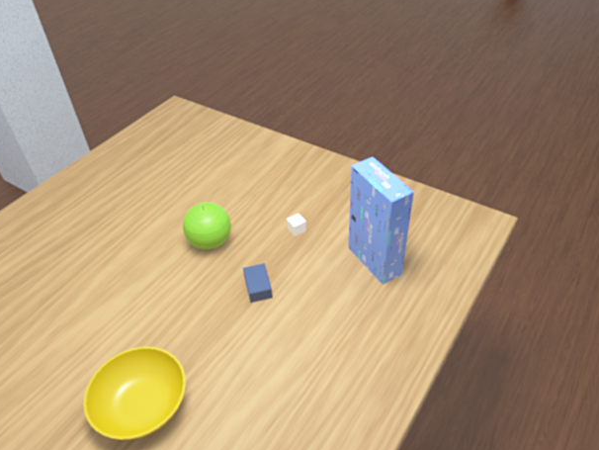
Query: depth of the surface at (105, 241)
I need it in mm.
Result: ~932 mm
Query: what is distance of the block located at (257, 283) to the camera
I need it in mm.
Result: ~820 mm
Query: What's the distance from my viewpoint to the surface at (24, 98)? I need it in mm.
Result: ~1754 mm
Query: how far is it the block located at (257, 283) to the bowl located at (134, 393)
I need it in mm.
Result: ~232 mm
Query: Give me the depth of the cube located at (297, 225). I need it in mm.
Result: ~911 mm
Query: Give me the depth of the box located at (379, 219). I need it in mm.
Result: ~766 mm
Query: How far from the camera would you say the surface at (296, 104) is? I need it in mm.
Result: ~2422 mm
